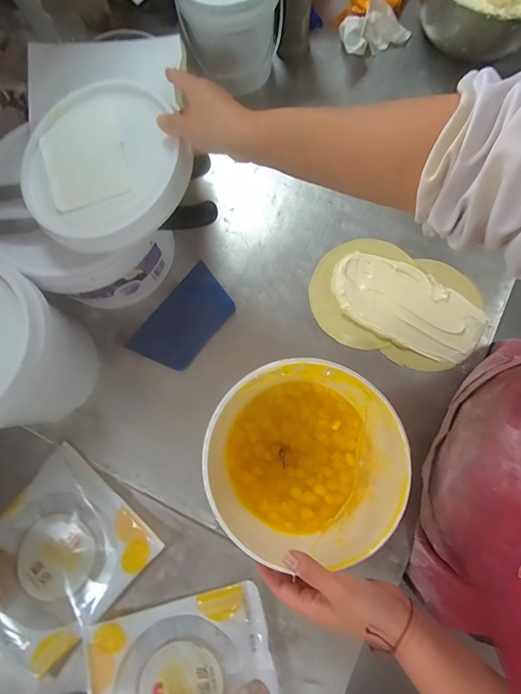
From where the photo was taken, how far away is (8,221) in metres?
0.437

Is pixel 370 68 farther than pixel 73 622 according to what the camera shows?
Yes

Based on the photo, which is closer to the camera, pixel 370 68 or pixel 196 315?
pixel 196 315

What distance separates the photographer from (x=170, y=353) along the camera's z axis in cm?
56.3

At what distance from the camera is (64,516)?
50.9cm

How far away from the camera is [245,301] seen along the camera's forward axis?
0.581 m

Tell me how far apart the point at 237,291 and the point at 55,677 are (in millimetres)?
573

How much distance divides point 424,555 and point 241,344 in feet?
1.239

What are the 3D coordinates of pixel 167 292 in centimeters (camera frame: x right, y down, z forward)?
(-16.2, -9.5, 63.5)

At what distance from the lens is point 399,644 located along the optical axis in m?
0.292

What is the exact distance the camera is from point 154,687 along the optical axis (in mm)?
462

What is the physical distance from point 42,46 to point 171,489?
0.620m

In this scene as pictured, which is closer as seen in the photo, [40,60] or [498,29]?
[40,60]

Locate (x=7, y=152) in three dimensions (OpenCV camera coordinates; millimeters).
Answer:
(-313, -240, 450)

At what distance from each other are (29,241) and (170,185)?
0.185 m

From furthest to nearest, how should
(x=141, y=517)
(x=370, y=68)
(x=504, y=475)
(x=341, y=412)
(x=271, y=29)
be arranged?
1. (x=370, y=68)
2. (x=271, y=29)
3. (x=141, y=517)
4. (x=341, y=412)
5. (x=504, y=475)

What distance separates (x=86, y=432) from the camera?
0.534 metres

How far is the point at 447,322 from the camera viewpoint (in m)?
0.556

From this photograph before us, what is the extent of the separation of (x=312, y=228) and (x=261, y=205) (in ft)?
0.315

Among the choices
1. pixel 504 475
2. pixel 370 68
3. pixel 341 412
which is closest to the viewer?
pixel 504 475

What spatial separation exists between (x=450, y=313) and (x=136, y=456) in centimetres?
52.0

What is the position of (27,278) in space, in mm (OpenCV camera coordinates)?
(-269, -79, 420)

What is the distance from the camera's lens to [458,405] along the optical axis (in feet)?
1.430
